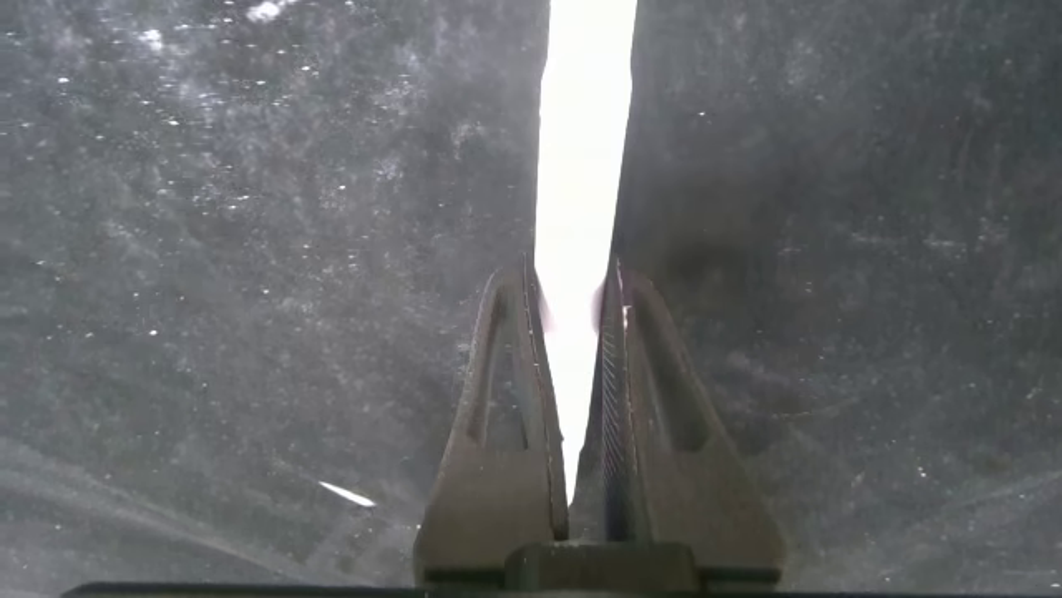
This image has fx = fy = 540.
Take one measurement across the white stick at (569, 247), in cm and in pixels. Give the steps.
Physical size: about 1.6 cm
Edges: (536, 245), (609, 250)
Size in the image = sqrt((609 - 536)^2 + (250 - 245)^2) = 73 px
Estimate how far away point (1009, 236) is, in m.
0.11
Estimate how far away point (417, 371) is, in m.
0.15
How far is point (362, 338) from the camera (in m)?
0.14
